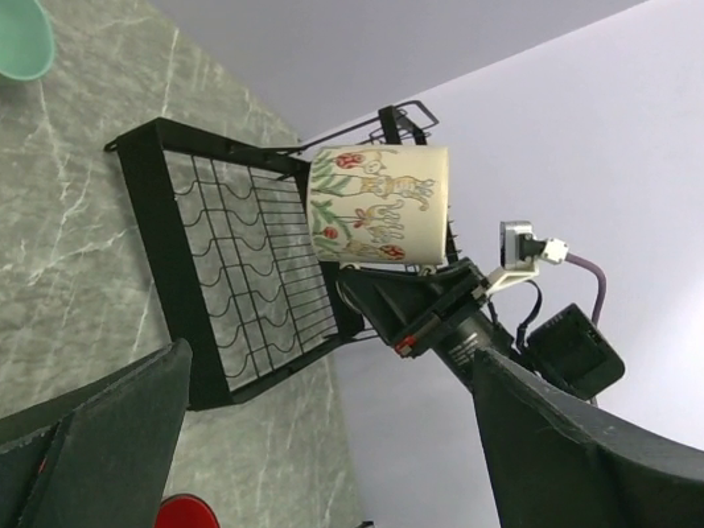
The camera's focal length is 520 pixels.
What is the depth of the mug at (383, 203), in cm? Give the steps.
True span: about 11.0 cm
Edge pixels: (308, 202), (447, 205)
Apparent span = sqrt((447 - 308)^2 + (205 - 202)^2) = 139 px
Distance from the camera = focal length * true span / apparent span = 520 * 11.0 / 139 = 41.2 cm
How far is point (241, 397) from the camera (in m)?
0.528
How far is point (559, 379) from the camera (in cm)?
43.0
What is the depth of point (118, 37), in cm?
57.1
